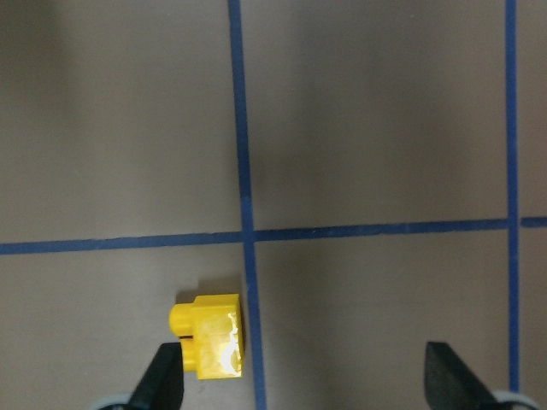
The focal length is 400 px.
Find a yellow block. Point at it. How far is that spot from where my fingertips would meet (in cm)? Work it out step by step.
Where the fingertips would meet: at (306, 348), depth ≈ 16.0 cm
Yellow block: at (206, 324), depth ≈ 32.4 cm
Ahead = object depth - fingertip depth = 32.4 - 16.0 = 16.4 cm
Right of the fingertips ≈ -6.9 cm
Down from the fingertips ≈ 3.9 cm
Distance = √(ahead² + right² + down²) = √(16.4² + (-6.9)² + 3.9²) = 18.2 cm
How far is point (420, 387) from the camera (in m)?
0.37
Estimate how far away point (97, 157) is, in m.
0.34
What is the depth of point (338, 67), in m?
0.34
